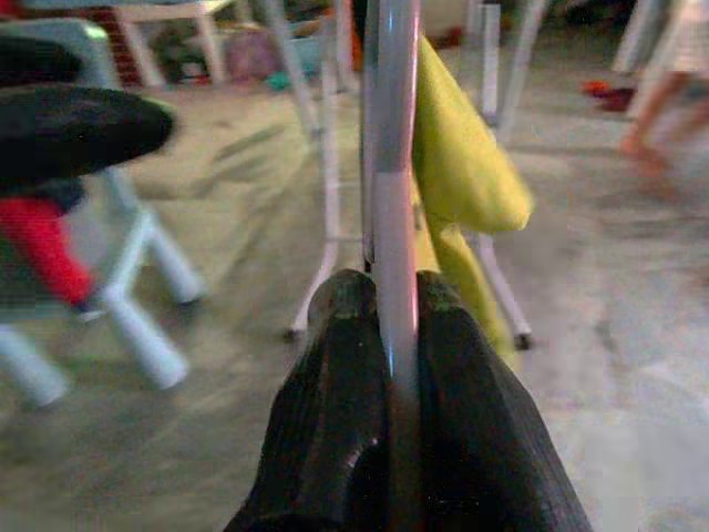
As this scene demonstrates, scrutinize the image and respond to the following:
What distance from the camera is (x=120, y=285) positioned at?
0.81 meters

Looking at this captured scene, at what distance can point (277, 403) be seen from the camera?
0.06 meters

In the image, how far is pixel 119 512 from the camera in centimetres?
81.2

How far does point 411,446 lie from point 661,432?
963 millimetres

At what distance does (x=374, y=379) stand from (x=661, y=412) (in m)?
0.99

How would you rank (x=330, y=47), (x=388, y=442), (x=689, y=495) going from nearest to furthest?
(x=388, y=442)
(x=689, y=495)
(x=330, y=47)

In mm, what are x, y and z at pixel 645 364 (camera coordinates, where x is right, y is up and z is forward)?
(583, -205, 892)

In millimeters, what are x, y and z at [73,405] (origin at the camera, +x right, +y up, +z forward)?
(-610, -312, 968)

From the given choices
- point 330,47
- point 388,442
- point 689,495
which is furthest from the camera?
point 330,47

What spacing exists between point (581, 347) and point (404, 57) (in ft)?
3.28

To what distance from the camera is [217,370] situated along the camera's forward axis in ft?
3.23

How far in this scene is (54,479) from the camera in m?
0.86

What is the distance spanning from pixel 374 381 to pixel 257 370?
961mm

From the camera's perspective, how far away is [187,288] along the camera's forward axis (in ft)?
3.60

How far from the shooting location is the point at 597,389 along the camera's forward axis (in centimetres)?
86.8

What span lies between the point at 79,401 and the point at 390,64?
3.726 feet

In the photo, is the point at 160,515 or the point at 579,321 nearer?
the point at 160,515

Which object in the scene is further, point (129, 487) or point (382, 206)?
point (129, 487)

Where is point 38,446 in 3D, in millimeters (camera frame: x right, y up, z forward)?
(-645, -376, 911)

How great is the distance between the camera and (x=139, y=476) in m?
0.85

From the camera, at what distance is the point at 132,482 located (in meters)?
0.84

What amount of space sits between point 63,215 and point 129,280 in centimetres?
20.2
